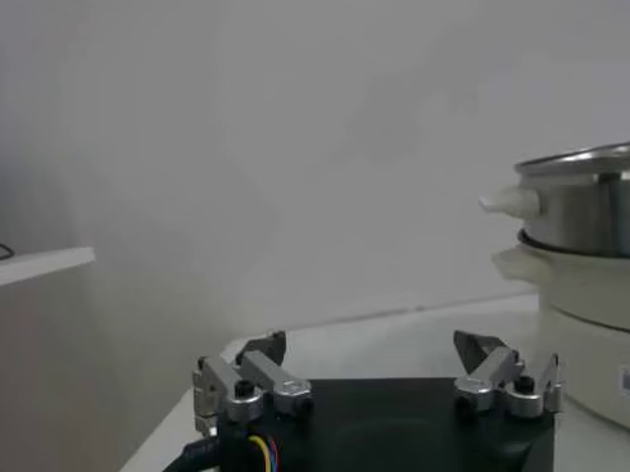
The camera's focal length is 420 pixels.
Is the surface at x=40, y=191 nearer than 0.49 m to the camera or not? (yes/no)
Answer: no
How much is the distance from the surface at x=608, y=446 to the surface at x=50, y=172?
Answer: 0.86 m
Relative to the camera, is the surface at x=35, y=412 nearer than the surface at x=77, y=99? (yes/no)
Answer: no
Find the distance between the surface at x=362, y=203 and the camera.
Answer: 0.68 m
Of the two, the surface at x=608, y=446 and the surface at x=91, y=366, which one is farther back?
Answer: the surface at x=91, y=366
Measure the surface at x=77, y=99 to the surface at x=40, y=191, straight line.
Answer: 0.18 m
